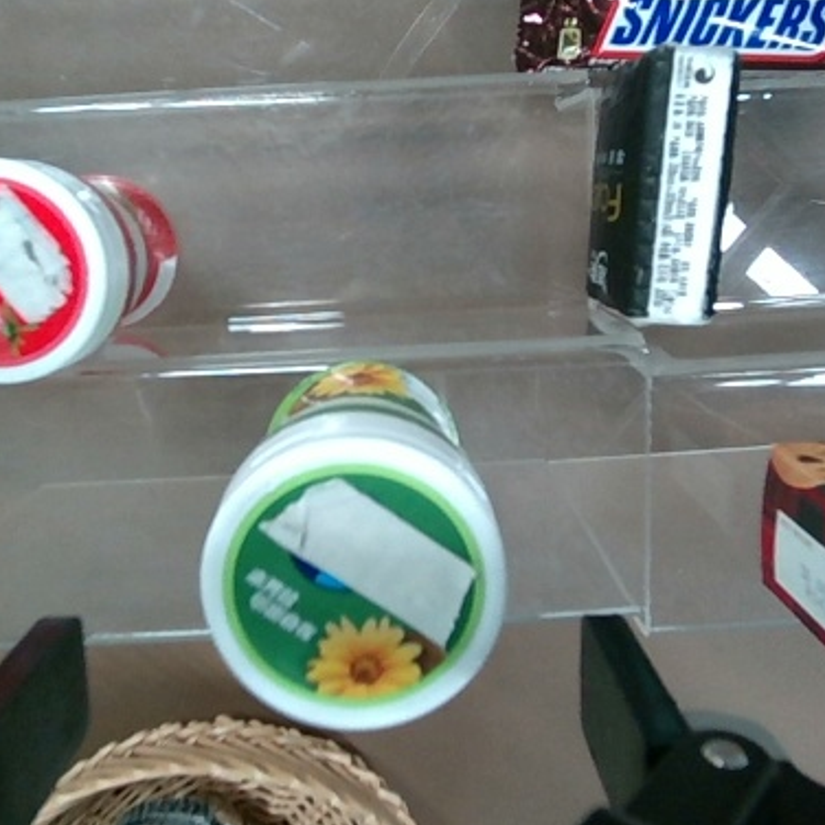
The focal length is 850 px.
Q1. From the wrist camera view, is the red gum at pixel <5, 268> on the gripper's left side?
A1. yes

Q2. In this camera frame, is the red gum at pixel <5, 268> above or below where the gripper is pointing, i.e. should it move up or down?
A2. In this camera frame, the fingers aim at the red gum at pixel <5, 268> once they move up.

Q3. What's the approach-axis offset to the red gum at pixel <5, 268> from the fingertips?
A3. Ignoring sideways offset, the red gum at pixel <5, 268> is ahead of the fingertips along the approach axis by 2.0 in.

